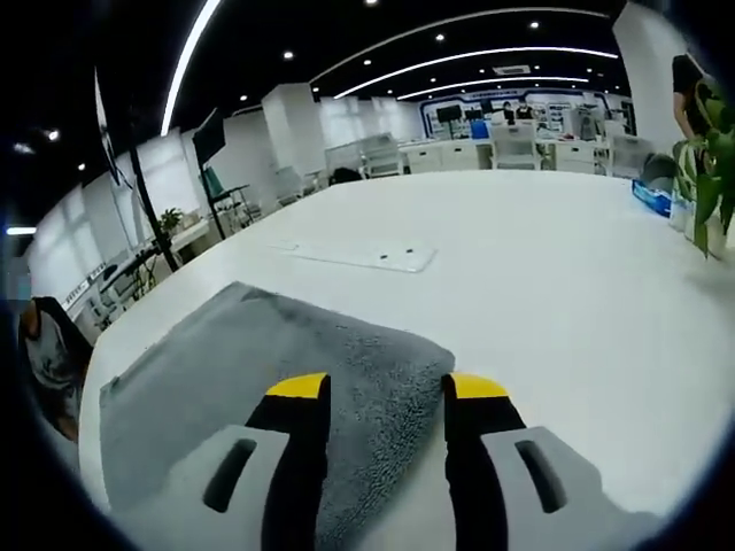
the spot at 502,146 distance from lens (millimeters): 1939
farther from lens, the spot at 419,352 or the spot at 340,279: spot at 340,279
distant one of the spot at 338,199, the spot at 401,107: spot at 401,107
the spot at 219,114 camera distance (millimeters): 1225
